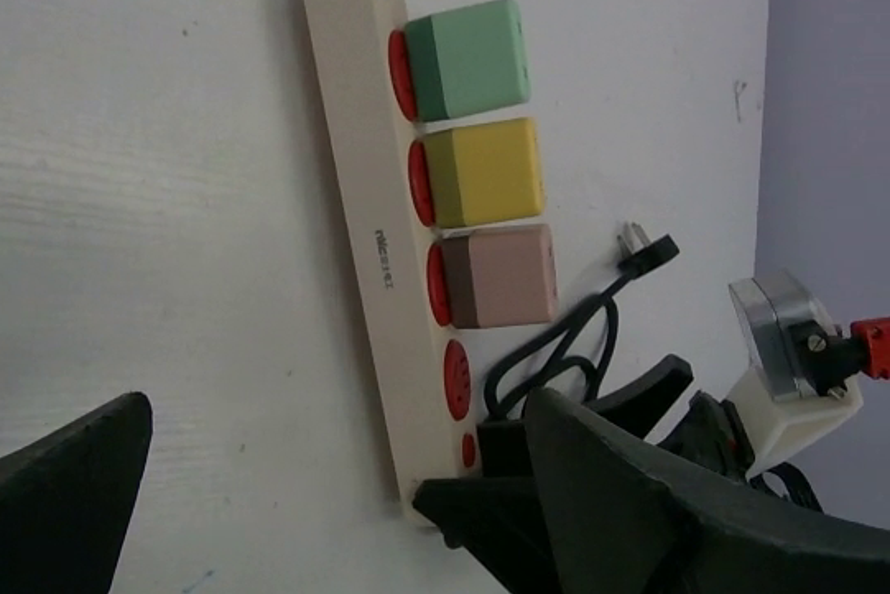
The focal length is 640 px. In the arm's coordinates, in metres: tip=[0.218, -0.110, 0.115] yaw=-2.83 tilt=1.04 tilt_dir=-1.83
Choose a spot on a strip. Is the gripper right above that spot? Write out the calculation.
Strip: pixel (366, 188)
Spot straight below the gripper: (140, 350)
Offset right in the image: about 0.086 m
Offset up in the image: about 0.063 m
Image right, in the arm's axes = (cos(yaw), sin(yaw)) = (cos(-2.83), sin(-2.83)) = (-0.952, -0.307)
Image up, in the arm's axes = (-sin(yaw), cos(yaw)) = (0.307, -0.952)
Move = offset right * image right + offset up * image up = 0.086 * (-0.952, -0.307) + 0.063 * (0.307, -0.952) = (-0.063, -0.086) m
New position = tip + move = (0.218, -0.110) + (-0.063, -0.086) = (0.155, -0.196) m
Length of the move = sqrt((-0.063)^2 + (-0.086)^2) = 0.107 m
Lined up (within 0.02 m)? 0.107 >= 0.02, so no
